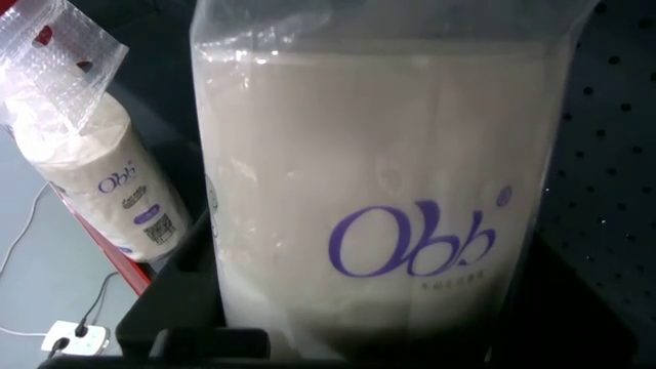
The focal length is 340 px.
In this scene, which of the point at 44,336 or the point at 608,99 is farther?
the point at 44,336

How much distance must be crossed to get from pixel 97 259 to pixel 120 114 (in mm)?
1333

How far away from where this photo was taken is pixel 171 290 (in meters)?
0.081

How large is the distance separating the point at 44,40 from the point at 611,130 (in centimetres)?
44.6

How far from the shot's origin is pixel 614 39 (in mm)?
235

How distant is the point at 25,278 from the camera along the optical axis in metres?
1.291

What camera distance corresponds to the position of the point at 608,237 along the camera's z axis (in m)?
0.293

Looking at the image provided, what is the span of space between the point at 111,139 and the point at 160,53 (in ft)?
1.372

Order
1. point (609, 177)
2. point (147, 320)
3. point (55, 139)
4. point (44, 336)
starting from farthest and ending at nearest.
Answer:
point (44, 336)
point (609, 177)
point (55, 139)
point (147, 320)

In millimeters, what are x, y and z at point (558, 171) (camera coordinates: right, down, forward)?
(209, -10, 305)

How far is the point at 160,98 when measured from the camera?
516 mm

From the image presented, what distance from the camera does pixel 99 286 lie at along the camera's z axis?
49.49 inches

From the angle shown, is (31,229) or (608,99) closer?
(608,99)

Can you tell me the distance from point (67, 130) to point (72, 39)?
92mm

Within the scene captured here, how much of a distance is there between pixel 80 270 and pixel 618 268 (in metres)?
1.587

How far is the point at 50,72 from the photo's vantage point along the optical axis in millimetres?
252

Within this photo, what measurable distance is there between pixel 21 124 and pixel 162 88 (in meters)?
0.311

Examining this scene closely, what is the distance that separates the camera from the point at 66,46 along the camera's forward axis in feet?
0.867

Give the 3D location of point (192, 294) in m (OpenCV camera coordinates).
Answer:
(-0.032, 0.026, 0.080)

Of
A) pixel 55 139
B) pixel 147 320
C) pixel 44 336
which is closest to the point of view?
pixel 147 320

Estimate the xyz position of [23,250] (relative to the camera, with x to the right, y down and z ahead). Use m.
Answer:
(-1.217, 0.270, 1.348)

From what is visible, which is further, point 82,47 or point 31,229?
point 31,229

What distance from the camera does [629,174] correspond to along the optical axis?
0.852 feet
